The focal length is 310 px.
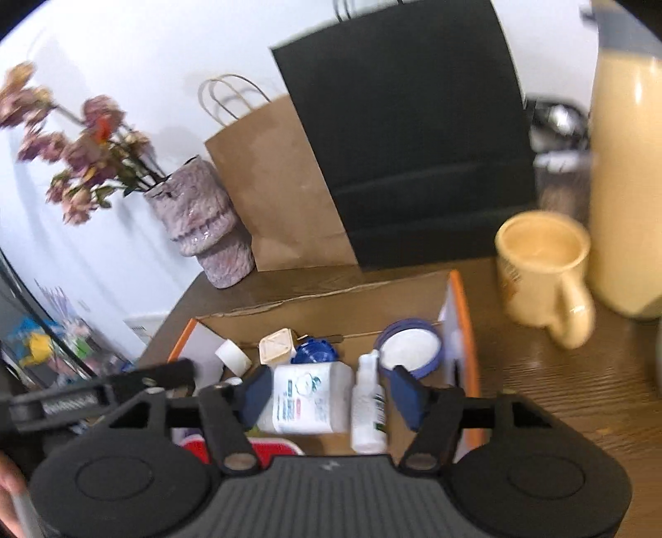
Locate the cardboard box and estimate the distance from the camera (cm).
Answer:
(323, 306), 32.5 cm

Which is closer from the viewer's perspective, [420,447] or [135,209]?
[420,447]

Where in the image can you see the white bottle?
(308, 399)

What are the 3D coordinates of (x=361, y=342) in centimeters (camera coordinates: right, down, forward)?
(3.2, 4.8, 33.6)

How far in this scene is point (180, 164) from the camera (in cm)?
51.7

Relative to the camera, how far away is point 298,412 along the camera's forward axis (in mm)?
247

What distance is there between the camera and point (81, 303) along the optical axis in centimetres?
124.3

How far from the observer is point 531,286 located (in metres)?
0.232

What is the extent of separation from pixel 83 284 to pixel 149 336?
42.8 cm

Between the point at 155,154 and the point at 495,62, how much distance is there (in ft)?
2.001

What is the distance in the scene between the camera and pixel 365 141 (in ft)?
1.032

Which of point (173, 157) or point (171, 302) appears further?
point (171, 302)

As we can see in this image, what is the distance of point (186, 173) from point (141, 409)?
46.8cm

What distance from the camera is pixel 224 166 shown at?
46.2 centimetres

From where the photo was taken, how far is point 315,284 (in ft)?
1.518

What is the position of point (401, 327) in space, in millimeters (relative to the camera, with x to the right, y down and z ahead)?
(71, 29, 312)

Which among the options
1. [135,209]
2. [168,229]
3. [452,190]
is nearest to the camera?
[452,190]

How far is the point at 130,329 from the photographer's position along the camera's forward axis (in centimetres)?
119.0

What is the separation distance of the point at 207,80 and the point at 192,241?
0.285 m
